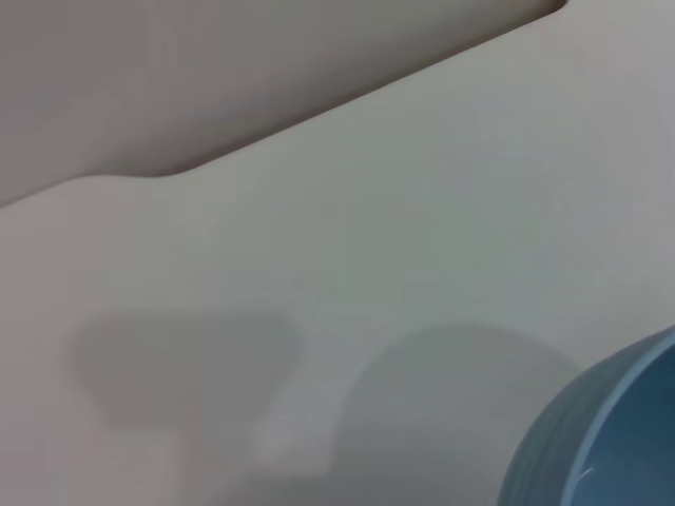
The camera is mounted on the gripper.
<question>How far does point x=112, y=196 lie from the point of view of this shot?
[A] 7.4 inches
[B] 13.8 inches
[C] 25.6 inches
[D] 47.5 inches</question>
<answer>B</answer>
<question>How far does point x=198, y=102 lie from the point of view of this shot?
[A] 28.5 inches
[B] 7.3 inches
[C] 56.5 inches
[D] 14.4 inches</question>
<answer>D</answer>
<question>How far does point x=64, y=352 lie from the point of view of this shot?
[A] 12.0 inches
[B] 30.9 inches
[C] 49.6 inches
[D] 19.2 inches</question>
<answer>A</answer>
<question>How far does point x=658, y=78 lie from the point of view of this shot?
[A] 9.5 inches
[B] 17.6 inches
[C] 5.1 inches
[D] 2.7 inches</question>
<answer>B</answer>
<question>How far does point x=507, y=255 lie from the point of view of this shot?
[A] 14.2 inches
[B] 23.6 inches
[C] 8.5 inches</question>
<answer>A</answer>
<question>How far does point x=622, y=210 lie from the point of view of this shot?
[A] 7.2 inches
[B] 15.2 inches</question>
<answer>B</answer>
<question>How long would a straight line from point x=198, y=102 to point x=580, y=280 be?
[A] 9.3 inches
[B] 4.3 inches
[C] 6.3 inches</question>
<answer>A</answer>
